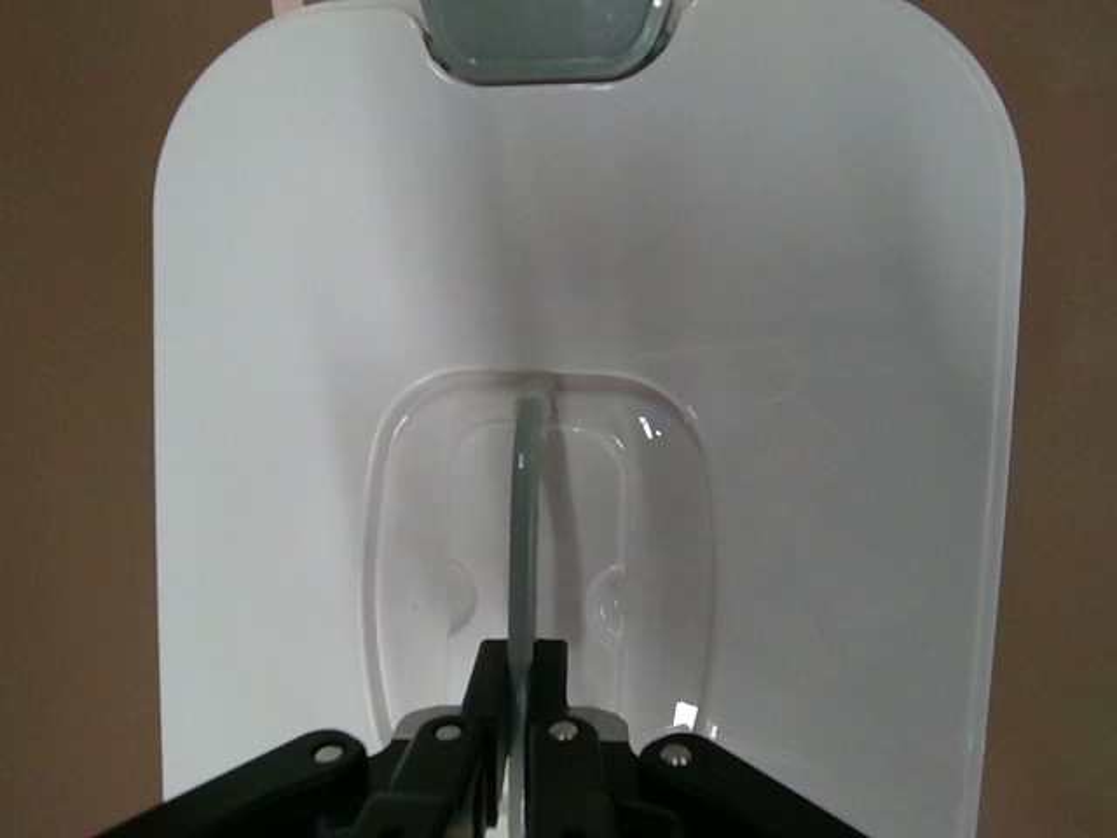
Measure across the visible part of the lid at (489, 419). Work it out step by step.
Physical span ≈ 24.0 cm
Edges: (156, 419), (1011, 419)
Apparent span = 1011 − 156 = 855 px
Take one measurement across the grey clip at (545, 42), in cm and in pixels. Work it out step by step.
Physical span ≈ 6.3 cm
Edges: (426, 42), (664, 42)
Apparent span = 664 − 426 = 238 px
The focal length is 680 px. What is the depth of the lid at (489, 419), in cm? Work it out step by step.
Distance = focal length × physical span ÷ apparent span = 680 × 24.0 ÷ 855 = 19.1 cm
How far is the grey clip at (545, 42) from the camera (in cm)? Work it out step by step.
Distance = focal length × physical span ÷ apparent span = 680 × 6.3 ÷ 238 = 18.0 cm
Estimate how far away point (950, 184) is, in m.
0.176
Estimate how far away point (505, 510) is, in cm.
19.1
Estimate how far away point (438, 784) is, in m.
0.099
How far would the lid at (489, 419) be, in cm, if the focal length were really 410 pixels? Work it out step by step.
Distance = focal length × physical span ÷ apparent span = 410 × 24.0 ÷ 855 = 11.5 cm
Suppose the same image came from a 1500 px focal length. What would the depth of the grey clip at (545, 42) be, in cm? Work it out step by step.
Distance = focal length × physical span ÷ apparent span = 1500 × 6.3 ÷ 238 = 39.7 cm
